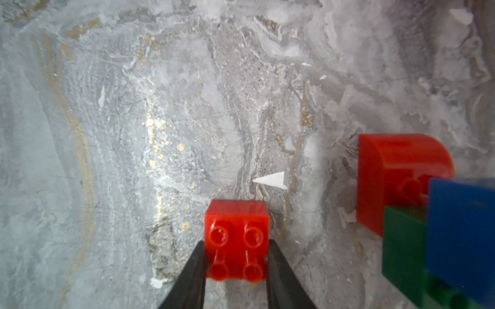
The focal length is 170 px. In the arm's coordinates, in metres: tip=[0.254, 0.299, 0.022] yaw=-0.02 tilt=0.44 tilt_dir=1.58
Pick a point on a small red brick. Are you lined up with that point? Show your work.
Small red brick: pixel (236, 235)
Where the gripper would land: (238, 250)
Error right in the picture ≈ -0.001 m
Error up in the picture ≈ 0.013 m
Picture right, in the arm's axes = (cos(yaw), sin(yaw)) = (cos(-0.02), sin(-0.02)) = (1.000, -0.020)
Picture up, in the arm's axes = (-sin(yaw), cos(yaw)) = (0.020, 1.000)
Move = error right * picture right + error up * picture up = -0.001 * (1.000, -0.020) + 0.013 * (0.020, 1.000) = (-0.001, 0.013) m
Goal = tip + move = (0.254, 0.299) + (-0.001, 0.013) = (0.253, 0.312) m
Distance to move = sqrt((-0.001)^2 + 0.013^2) = 0.013 m
Lined up (within 0.02 m)? 0.013 < 0.02, so yes
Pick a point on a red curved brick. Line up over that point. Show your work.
Red curved brick: pixel (396, 165)
Where the gripper would land: (238, 250)
Error right in the picture ≈ 0.073 m
Error up in the picture ≈ 0.045 m
Picture right, in the arm's axes = (cos(yaw), sin(yaw)) = (cos(-0.02), sin(-0.02)) = (1.000, -0.020)
Picture up, in the arm's axes = (-sin(yaw), cos(yaw)) = (0.020, 1.000)
Move = error right * picture right + error up * picture up = 0.073 * (1.000, -0.020) + 0.045 * (0.020, 1.000) = (0.074, 0.044) m
Goal = tip + move = (0.254, 0.299) + (0.074, 0.044) = (0.328, 0.343) m
Distance to move = sqrt(0.074^2 + 0.044^2) = 0.086 m
Already lined up (within 0.02 m)? 0.086 >= 0.02, so no
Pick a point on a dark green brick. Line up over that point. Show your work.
Dark green brick: pixel (402, 241)
Where the gripper would land: (238, 250)
Error right in the picture ≈ 0.070 m
Error up in the picture ≈ 0.015 m
Picture right, in the arm's axes = (cos(yaw), sin(yaw)) = (cos(-0.02), sin(-0.02)) = (1.000, -0.020)
Picture up, in the arm's axes = (-sin(yaw), cos(yaw)) = (0.020, 1.000)
Move = error right * picture right + error up * picture up = 0.070 * (1.000, -0.020) + 0.015 * (0.020, 1.000) = (0.070, 0.014) m
Goal = tip + move = (0.254, 0.299) + (0.070, 0.014) = (0.324, 0.313) m
Distance to move = sqrt(0.070^2 + 0.014^2) = 0.071 m
Already lined up (within 0.02 m)? 0.071 >= 0.02, so no
